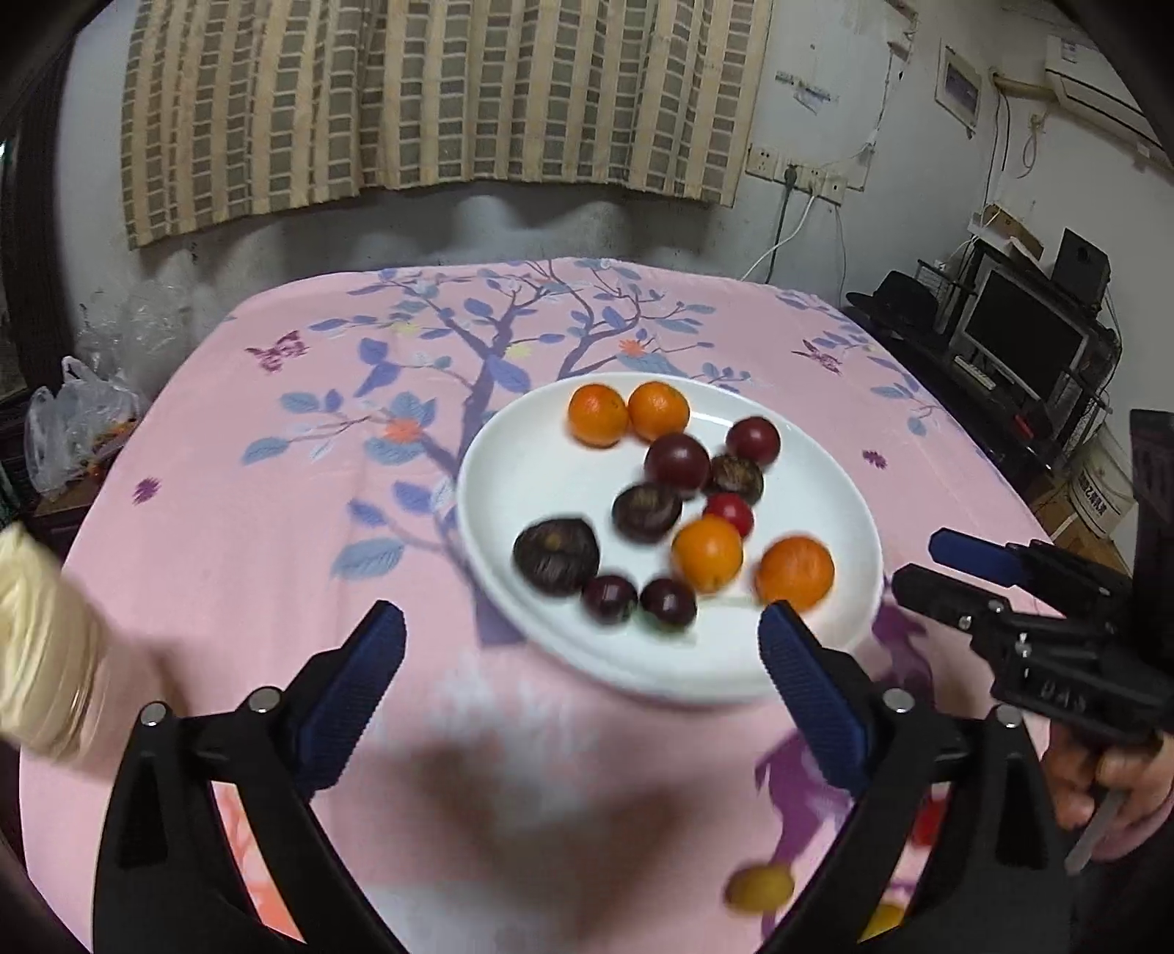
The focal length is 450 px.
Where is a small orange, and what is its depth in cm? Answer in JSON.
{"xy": [658, 409], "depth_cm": 30.3}
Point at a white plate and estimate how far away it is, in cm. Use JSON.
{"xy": [523, 472], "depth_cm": 28.1}
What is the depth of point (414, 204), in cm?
79.2
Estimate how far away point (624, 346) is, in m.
0.419
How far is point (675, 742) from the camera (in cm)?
17.8
